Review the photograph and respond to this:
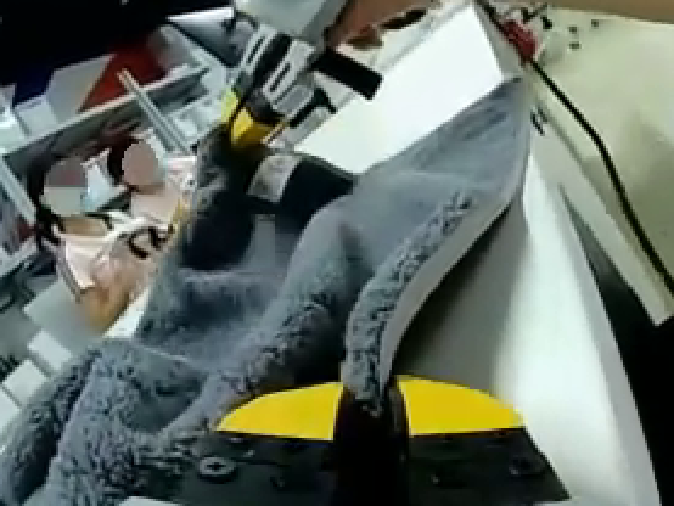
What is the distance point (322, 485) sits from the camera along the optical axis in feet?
0.25

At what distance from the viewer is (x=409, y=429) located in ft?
0.30

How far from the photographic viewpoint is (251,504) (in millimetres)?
72

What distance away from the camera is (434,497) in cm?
7.2

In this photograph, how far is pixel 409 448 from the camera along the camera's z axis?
0.09m

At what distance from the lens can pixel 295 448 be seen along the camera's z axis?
0.281ft

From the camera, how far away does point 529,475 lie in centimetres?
7.3

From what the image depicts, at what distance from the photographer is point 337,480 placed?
8.0 cm

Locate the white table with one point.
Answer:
(512, 302)

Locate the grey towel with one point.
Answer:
[268, 302]
